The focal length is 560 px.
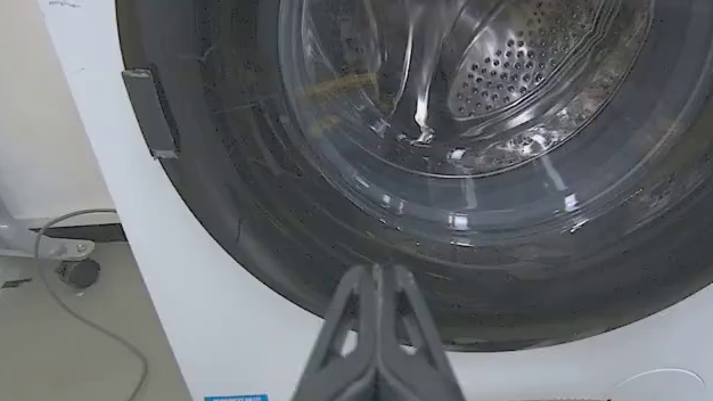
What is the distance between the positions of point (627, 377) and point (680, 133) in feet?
0.91

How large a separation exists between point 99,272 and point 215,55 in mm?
814

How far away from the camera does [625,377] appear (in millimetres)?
545

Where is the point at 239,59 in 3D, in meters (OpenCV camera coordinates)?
(-0.078, -0.093, 0.385)

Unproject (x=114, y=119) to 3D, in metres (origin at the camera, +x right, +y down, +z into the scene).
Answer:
(-0.176, -0.058, 0.418)

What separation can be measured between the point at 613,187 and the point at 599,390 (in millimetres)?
246

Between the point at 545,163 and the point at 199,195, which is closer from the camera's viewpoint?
the point at 199,195

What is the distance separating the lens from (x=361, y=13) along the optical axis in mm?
416

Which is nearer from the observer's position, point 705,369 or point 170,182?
point 170,182

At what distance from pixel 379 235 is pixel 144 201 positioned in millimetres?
190

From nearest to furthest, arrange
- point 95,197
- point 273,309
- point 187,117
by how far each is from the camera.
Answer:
point 187,117 < point 273,309 < point 95,197

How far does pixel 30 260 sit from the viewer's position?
3.569 feet

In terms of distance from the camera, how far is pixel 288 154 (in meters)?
0.42

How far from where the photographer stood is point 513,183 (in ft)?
1.57

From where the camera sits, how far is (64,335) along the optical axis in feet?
3.00

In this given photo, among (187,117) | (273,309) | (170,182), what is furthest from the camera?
(273,309)

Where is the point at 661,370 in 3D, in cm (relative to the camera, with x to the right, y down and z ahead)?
(31.4, 17.6, 53.9)

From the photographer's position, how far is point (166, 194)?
0.45 m

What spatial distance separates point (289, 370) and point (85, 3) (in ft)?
1.19

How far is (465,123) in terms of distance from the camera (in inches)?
18.48

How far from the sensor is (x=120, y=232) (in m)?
1.10

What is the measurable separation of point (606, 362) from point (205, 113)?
1.449 ft

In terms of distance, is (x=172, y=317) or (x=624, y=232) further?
(x=172, y=317)
